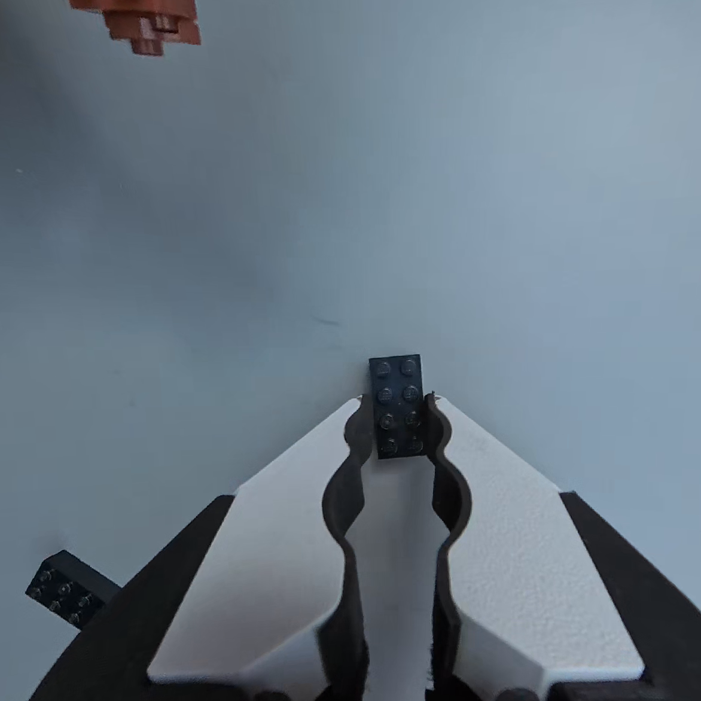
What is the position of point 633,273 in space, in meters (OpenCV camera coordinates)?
(0.089, -0.023, 0.148)

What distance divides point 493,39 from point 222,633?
0.172 meters

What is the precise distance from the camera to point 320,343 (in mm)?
166

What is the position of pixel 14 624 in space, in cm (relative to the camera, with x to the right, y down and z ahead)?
(-12.9, 10.8, 18.5)

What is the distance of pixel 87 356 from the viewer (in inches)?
7.14

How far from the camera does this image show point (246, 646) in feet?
0.203

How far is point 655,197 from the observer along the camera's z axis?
0.486ft

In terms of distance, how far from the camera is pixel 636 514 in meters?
0.144

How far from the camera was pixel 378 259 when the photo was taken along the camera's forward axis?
0.536 feet

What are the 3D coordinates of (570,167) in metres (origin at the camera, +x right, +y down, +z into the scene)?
(0.068, -0.054, 0.153)

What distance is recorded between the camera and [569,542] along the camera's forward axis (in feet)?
0.245

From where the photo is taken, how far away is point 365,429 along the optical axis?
12.7 centimetres

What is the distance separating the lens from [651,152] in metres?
0.149
